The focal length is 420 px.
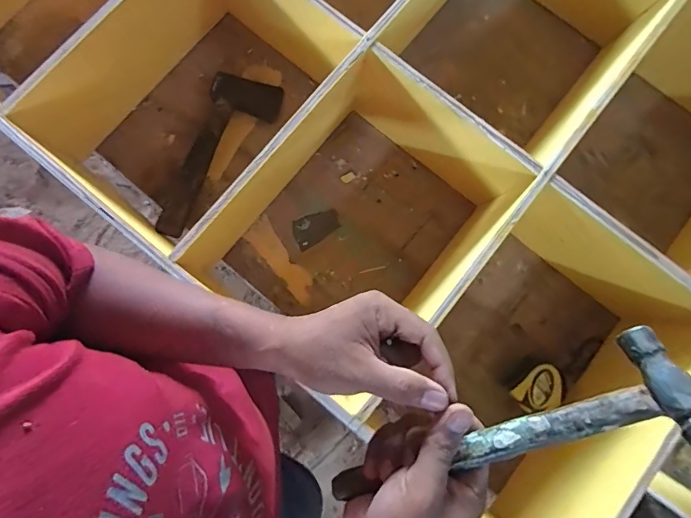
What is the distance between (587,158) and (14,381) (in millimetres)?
871

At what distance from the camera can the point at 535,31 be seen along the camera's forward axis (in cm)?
80.3

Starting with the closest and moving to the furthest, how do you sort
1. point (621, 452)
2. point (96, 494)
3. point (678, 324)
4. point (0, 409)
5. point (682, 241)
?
point (0, 409) < point (96, 494) < point (621, 452) < point (678, 324) < point (682, 241)

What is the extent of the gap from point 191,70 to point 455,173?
0.513 metres

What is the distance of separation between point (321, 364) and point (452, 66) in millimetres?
675

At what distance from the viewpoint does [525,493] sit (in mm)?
663

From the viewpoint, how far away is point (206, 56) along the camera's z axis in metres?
0.754

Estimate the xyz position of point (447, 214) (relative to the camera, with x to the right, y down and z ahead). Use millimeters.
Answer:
(174, -79, 746)

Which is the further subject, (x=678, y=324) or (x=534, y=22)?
(x=534, y=22)

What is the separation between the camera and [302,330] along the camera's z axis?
0.343 metres

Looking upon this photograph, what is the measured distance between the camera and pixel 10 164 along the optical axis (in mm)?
1579

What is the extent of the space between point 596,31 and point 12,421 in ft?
3.186

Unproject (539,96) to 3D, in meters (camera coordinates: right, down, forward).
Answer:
(0.359, -0.305, 0.795)

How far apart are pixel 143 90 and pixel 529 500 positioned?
2.868ft

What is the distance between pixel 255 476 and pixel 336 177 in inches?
19.43

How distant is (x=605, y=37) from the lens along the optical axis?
77.2 centimetres

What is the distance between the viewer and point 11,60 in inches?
28.39

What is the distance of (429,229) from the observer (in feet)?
2.440

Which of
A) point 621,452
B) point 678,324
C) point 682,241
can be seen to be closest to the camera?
point 621,452

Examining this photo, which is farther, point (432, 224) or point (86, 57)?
point (432, 224)

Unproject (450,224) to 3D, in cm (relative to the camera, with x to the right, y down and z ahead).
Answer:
(17.9, -6.2, 74.4)

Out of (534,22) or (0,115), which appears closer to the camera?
(0,115)

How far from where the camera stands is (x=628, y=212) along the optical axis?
802 millimetres
